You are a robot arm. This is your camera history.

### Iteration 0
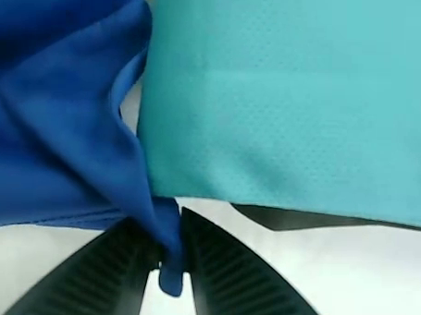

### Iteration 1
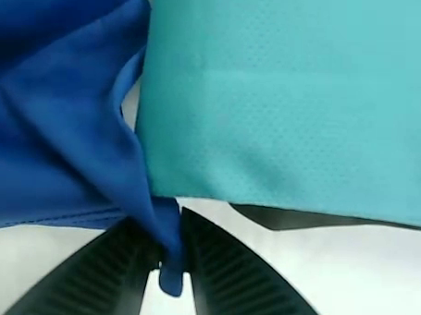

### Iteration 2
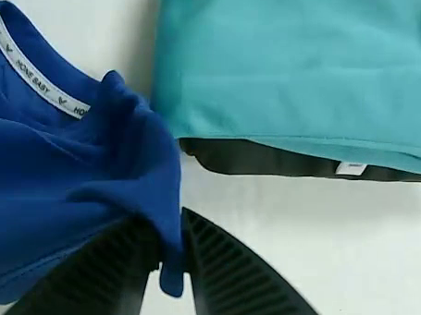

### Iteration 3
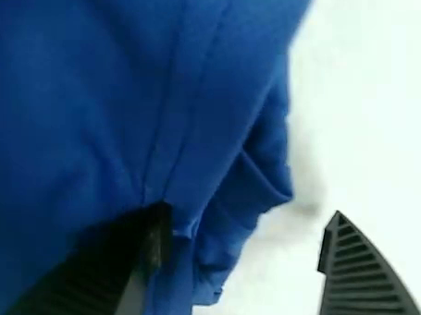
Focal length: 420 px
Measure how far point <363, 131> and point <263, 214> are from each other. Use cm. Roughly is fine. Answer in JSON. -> {"value_cm": 4}
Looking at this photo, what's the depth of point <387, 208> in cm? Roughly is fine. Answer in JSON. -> {"value_cm": 13}
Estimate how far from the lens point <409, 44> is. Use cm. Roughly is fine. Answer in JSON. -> {"value_cm": 11}
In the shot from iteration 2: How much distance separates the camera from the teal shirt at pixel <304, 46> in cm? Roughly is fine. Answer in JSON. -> {"value_cm": 20}
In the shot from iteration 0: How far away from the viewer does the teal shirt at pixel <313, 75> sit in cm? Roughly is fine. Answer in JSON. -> {"value_cm": 9}
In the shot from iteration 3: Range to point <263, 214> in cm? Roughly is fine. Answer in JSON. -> {"value_cm": 13}
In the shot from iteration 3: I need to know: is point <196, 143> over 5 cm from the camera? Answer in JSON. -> {"value": true}
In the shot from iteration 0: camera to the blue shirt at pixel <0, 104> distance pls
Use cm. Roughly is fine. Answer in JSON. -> {"value_cm": 14}
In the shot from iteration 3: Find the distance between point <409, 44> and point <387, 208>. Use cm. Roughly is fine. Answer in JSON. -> {"value_cm": 5}
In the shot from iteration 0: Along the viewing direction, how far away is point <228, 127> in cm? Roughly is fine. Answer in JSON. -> {"value_cm": 9}
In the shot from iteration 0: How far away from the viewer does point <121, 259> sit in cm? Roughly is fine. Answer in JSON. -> {"value_cm": 10}
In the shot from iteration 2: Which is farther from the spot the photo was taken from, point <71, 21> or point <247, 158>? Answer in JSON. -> {"value": "point <71, 21>"}
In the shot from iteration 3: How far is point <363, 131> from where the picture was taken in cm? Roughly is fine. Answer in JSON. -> {"value_cm": 12}
